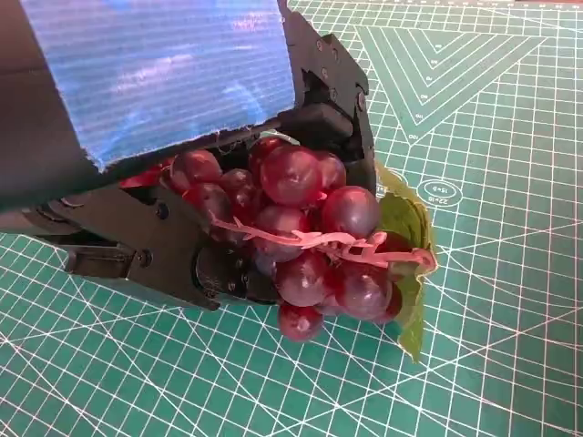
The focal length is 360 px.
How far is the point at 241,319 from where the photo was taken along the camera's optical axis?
0.151 meters

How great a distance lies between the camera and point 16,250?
0.187m

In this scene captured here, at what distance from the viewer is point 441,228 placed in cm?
16.2

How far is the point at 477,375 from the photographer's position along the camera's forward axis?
0.127 metres

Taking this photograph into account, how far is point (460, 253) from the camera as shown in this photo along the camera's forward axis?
15.3 centimetres

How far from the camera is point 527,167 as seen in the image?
173mm

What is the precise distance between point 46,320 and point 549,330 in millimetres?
212

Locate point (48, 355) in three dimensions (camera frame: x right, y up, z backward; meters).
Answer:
(-0.105, -0.059, -0.154)

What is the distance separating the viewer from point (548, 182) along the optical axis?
167 mm

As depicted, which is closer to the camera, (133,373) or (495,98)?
(133,373)

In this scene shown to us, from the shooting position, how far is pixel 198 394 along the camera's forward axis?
136mm

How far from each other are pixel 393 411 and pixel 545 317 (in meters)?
0.068

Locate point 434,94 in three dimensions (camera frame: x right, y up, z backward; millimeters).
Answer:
(86, 75, -210)

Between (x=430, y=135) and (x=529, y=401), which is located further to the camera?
(x=430, y=135)

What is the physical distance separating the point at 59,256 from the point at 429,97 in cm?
22.2

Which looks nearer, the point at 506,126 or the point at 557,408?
the point at 557,408

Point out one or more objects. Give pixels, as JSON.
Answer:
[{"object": "grapes", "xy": [305, 240]}]
